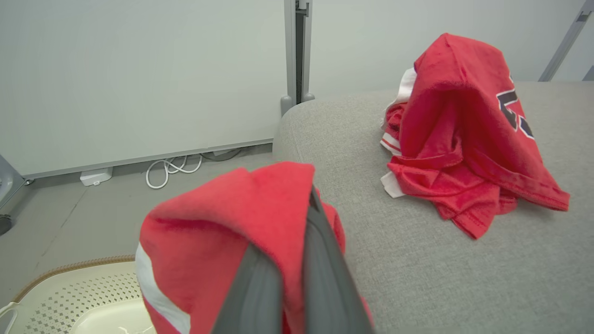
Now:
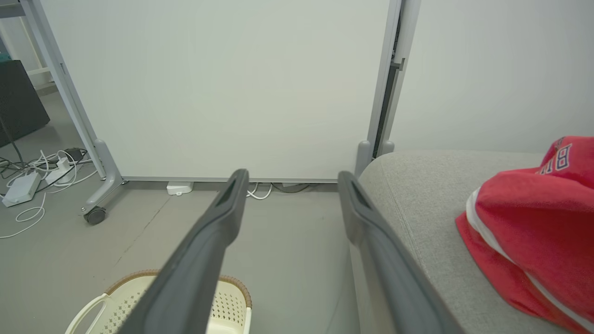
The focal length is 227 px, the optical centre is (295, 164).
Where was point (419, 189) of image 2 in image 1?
[317, 133]
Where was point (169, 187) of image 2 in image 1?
[83, 178]
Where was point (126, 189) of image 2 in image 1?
[33, 189]
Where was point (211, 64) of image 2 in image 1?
[89, 25]
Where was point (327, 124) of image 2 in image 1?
[243, 83]
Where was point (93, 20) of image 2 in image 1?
out of view
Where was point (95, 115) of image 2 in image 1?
out of view
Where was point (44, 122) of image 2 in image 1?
out of view
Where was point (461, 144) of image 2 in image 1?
[376, 89]
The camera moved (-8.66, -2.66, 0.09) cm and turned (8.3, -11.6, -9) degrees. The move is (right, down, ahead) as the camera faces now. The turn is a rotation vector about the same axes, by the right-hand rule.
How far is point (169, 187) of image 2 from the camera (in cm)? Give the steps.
In image 1: (83, 178)
Lens distortion: too large to triangulate
Estimated depth ≈ 90.2 cm
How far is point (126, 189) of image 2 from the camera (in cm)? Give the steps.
In image 1: (33, 189)
Lens distortion: too large to triangulate
Estimated depth ≈ 94.1 cm
